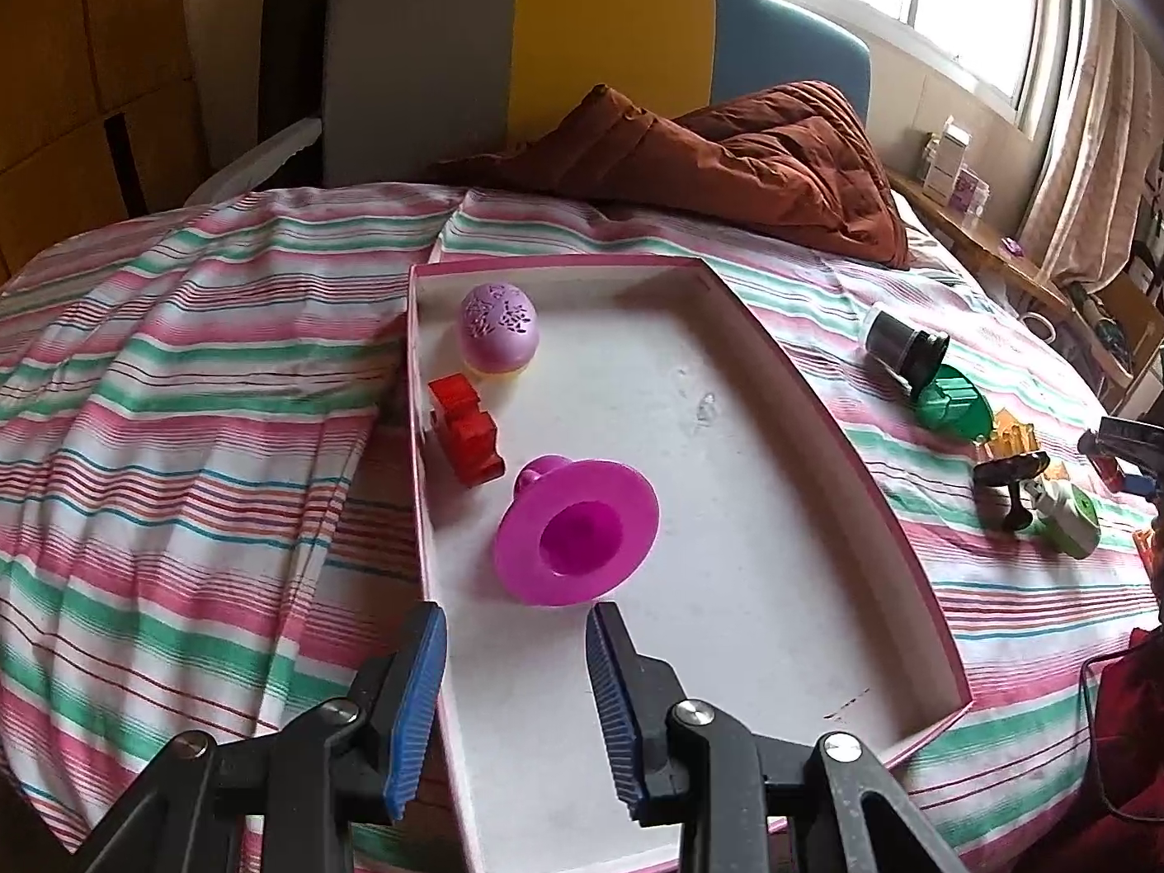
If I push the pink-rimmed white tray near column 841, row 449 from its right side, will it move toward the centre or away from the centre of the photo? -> toward the centre
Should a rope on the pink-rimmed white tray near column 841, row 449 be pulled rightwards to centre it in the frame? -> no
